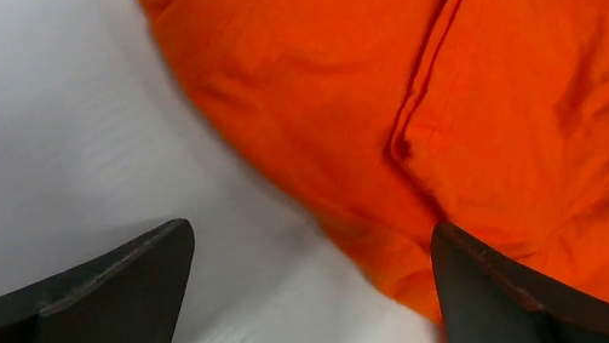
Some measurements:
Q1. How far into the scene is the orange cloth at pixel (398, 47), counting from the camera?
A1. Roughly 196 millimetres.

Q2. am I lined up on the orange cloth to within 20 millimetres
Return a boolean.
A2. False

